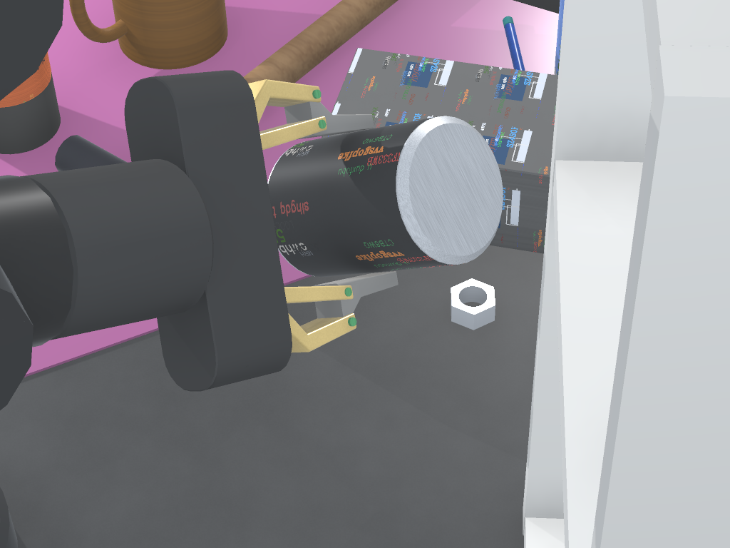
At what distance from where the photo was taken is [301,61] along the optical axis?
1.118 metres

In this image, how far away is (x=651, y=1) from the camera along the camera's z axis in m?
0.353

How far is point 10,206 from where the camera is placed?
677 mm

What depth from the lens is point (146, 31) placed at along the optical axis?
3.691ft

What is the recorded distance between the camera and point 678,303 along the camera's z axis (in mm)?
363

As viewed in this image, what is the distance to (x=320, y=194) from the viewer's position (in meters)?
0.836

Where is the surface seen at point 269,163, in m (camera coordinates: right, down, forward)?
(-0.062, -0.072, 1.076)

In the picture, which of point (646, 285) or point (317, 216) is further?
point (317, 216)

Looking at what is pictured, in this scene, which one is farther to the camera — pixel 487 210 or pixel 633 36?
pixel 487 210

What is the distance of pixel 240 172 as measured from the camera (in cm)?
76.8

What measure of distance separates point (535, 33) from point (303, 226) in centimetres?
38.1

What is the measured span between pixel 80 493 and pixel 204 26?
377 millimetres

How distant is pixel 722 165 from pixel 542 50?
832 mm

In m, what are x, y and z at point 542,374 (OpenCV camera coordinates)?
(0.083, 0.048, 0.778)

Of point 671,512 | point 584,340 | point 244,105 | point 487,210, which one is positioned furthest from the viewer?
point 487,210

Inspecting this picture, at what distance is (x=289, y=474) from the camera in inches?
35.49

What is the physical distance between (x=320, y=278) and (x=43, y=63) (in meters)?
0.233
